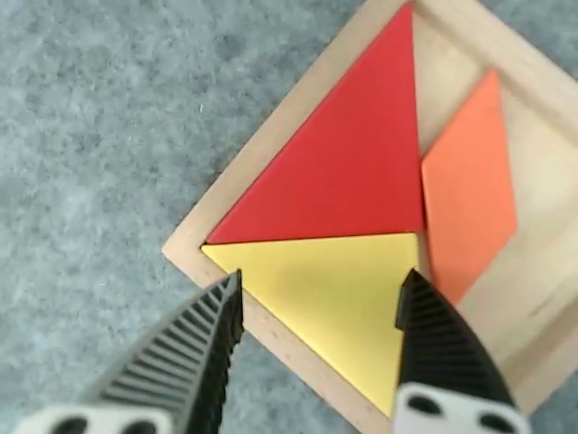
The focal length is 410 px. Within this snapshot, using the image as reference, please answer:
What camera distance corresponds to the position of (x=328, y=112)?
0.124 metres

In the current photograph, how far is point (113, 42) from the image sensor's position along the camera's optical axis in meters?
0.140

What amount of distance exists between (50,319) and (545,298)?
6.70 inches

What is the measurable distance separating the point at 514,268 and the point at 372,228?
4.7cm

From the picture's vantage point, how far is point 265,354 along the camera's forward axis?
14.3 centimetres

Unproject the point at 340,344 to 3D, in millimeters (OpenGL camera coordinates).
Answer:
(17, -40, -130)

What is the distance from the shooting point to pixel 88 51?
0.142 metres

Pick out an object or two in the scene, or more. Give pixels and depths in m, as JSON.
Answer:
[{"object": "tray", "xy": [186, 249], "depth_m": 0.133}]

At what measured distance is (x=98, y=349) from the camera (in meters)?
0.150

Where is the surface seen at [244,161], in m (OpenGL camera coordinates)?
(-0.014, 0.018, -0.129)

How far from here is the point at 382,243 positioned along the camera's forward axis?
12.5cm

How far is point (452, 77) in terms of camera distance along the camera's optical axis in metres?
0.126

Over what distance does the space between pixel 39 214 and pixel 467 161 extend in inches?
5.74

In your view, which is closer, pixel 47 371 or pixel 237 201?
pixel 237 201

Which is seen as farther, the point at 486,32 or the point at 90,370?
the point at 90,370

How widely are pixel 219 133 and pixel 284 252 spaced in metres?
0.046

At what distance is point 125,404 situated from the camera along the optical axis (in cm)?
7.5
